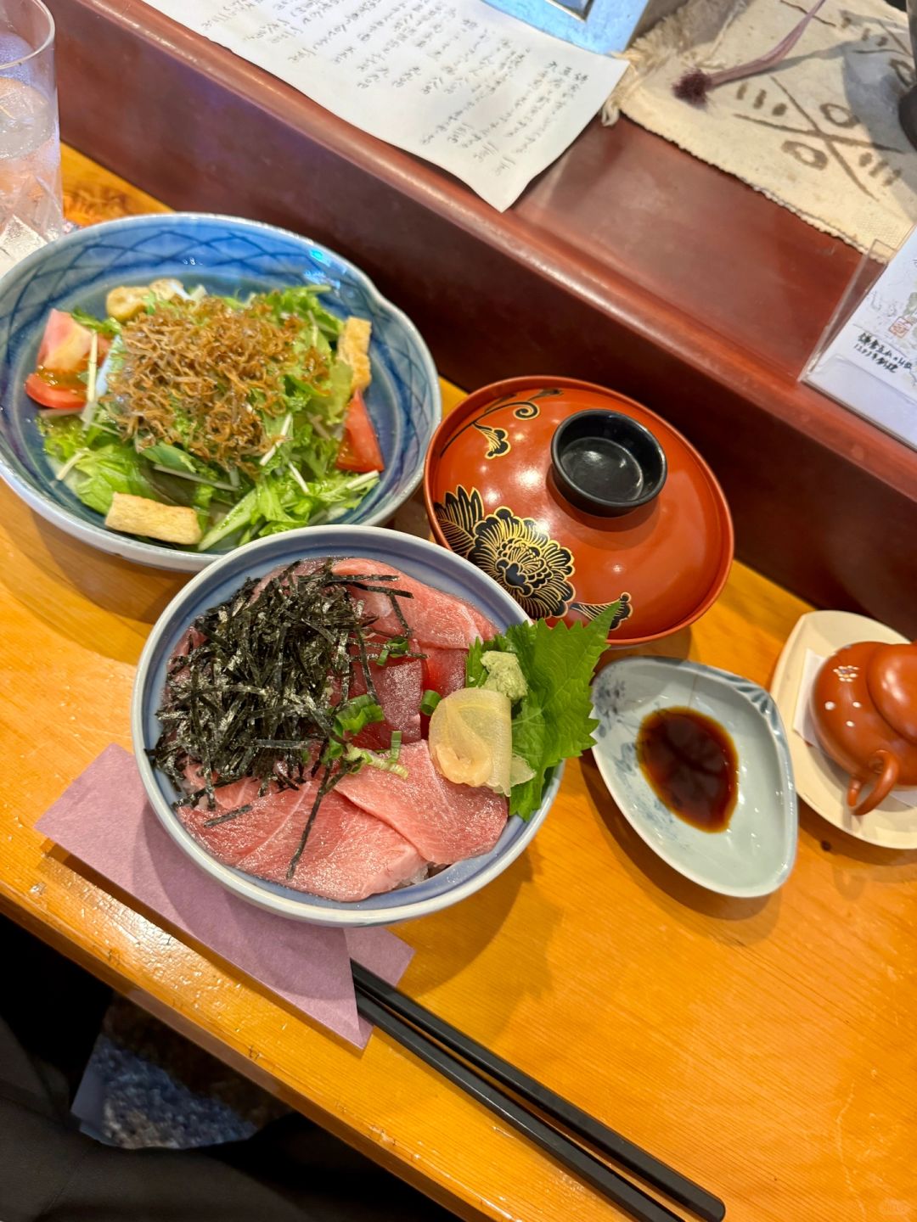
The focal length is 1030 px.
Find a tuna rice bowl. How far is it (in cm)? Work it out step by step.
Location: (358, 725)
Opposite edges: (149, 750), (586, 707)
Span in pixels = √((586 - 149)² + (750 - 707)²) = 439 px
Actual span ≈ 14.6 cm
Depth = focal length · actual span / span in pixels = 1030 · 14.6 / 439 = 34.3 cm
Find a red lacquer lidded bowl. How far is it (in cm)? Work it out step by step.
Location: (581, 505)
Opposite edges: (439, 429), (722, 583)
Span in pixels = √((722 - 439)² + (583 - 429)²) = 322 px
Actual span ≈ 12.5 cm
Depth = focal length · actual span / span in pixels = 1030 · 12.5 / 322 = 40.0 cm
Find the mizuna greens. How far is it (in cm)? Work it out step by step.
Location: (210, 412)
Opposite edges: (30, 392), (367, 419)
Span in pixels = √((367 - 30)² + (419 - 392)²) = 338 px
Actual span ≈ 14.1 cm
Depth = focal length · actual span / span in pixels = 1030 · 14.1 / 338 = 43.0 cm
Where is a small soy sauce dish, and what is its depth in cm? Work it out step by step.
Location: (700, 770)
Opposite edges: (624, 658), (778, 888)
Span in pixels = √((778 - 624)² + (888 - 658)²) = 277 px
Actual span ≈ 11.6 cm
Depth = focal length · actual span / span in pixels = 1030 · 11.6 / 277 = 43.1 cm
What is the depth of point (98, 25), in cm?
45.0
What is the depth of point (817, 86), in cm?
50.5
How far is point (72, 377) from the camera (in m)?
0.432
